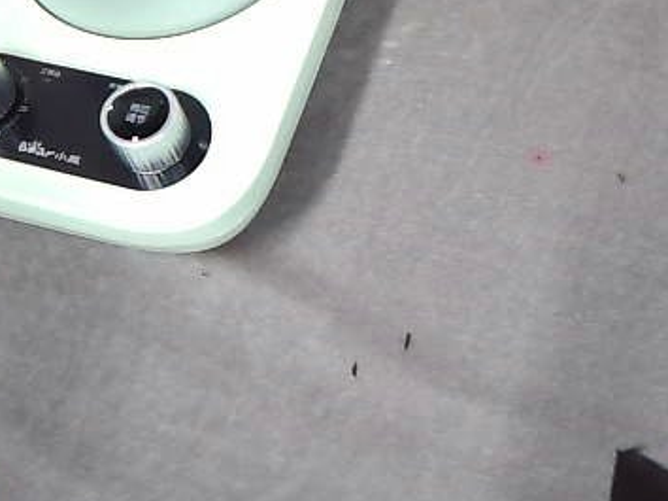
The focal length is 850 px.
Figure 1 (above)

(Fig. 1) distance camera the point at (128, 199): 13.8 inches.
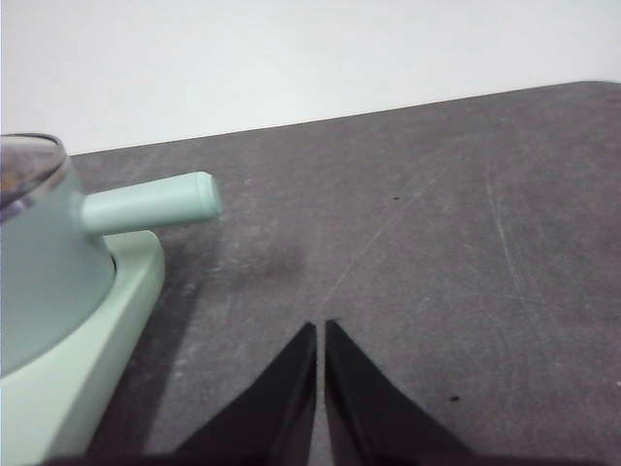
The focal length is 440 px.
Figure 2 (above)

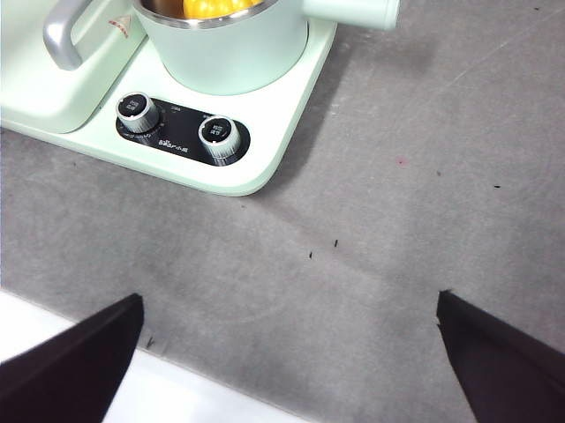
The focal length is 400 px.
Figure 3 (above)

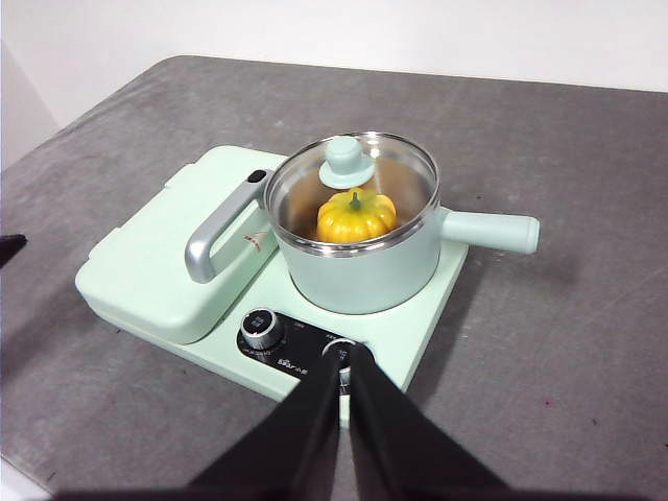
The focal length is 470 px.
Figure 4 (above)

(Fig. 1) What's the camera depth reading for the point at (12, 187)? 14.2 inches.
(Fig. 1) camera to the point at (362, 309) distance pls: 15.0 inches.
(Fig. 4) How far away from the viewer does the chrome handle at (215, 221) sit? 17.8 inches.
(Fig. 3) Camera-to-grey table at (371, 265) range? 14.2 inches.
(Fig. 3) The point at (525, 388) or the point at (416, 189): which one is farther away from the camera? The point at (416, 189).
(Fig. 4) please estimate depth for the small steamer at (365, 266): 15.2 inches.
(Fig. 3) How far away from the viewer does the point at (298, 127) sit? 17.0 inches.
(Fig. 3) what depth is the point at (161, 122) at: 14.8 inches.
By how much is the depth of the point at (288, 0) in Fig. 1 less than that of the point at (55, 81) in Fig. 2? 11.9 inches.
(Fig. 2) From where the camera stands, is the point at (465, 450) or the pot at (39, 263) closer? The point at (465, 450).
